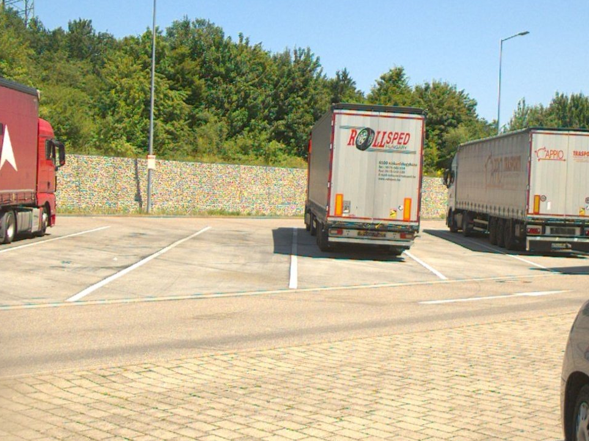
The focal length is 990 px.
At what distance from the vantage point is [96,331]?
11.7 meters

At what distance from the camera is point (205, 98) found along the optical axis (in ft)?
182

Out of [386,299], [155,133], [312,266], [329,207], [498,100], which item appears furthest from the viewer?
[498,100]

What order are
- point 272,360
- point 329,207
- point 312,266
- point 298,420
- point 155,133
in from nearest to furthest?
point 298,420
point 272,360
point 312,266
point 329,207
point 155,133

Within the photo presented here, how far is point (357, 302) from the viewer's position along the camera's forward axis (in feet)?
52.1

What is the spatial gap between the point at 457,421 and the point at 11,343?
5616mm

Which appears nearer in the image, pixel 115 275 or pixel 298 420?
pixel 298 420

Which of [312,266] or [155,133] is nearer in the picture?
[312,266]

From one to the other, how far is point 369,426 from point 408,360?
9.25 ft

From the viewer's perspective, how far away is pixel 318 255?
2729 centimetres

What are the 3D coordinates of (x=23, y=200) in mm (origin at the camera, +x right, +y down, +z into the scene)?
(-7363, -525, 27024)

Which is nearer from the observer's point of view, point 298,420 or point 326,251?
point 298,420

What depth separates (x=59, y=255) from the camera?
23.4 metres

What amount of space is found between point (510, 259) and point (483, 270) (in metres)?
4.86

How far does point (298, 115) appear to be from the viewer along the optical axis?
5922 cm

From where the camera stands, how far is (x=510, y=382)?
822 cm

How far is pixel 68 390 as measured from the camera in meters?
7.35

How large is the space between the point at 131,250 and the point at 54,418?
1971cm

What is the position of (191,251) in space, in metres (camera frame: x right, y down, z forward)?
(-2.80, 0.79, 26.90)

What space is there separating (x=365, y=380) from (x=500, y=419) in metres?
1.62

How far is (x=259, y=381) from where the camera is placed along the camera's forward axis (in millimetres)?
7839

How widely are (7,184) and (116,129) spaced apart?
25102 millimetres

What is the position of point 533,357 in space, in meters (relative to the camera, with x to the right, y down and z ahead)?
(2.32, 1.27, 9.57)
